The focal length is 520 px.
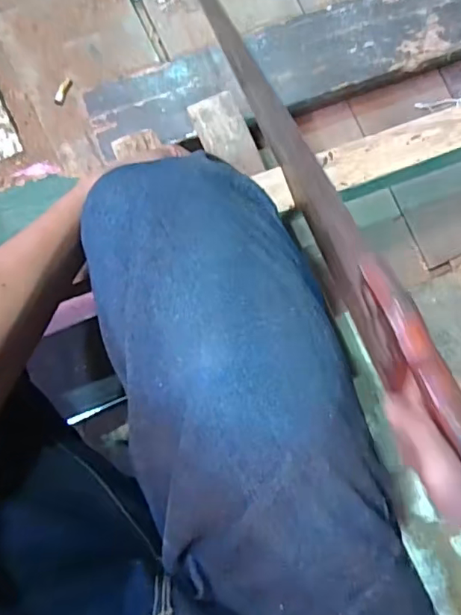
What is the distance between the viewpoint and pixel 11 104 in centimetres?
68.1

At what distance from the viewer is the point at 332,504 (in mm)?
330

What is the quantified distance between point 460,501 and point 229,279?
18.5cm

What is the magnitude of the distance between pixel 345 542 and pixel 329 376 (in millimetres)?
101

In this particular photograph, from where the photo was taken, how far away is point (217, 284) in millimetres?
333

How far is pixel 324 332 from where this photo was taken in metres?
0.36

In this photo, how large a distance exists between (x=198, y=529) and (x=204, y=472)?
44 mm

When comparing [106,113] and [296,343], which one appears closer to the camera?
[296,343]

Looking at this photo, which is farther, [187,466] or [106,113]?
[106,113]

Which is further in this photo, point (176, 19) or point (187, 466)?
point (176, 19)

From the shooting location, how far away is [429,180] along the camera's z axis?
0.66 metres

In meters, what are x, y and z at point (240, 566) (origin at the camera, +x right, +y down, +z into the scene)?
(0.009, 0.165, 0.350)

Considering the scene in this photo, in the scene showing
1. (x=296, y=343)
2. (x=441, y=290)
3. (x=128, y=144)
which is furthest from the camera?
(x=441, y=290)

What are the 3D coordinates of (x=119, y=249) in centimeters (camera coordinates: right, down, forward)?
(-7.2, -4.0, 34.5)

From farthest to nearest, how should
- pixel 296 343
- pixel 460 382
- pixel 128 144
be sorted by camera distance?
pixel 128 144
pixel 296 343
pixel 460 382

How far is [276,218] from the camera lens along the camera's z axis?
1.274 ft

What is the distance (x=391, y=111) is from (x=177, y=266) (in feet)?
1.57

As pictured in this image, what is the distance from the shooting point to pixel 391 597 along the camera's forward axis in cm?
34.0

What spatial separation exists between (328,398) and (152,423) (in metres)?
0.12

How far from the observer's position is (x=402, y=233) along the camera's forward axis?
0.68 m

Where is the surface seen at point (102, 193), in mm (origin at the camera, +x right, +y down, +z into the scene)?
(-86, -79, 355)

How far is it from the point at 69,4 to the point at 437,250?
1.929 feet

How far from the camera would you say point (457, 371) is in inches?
26.15
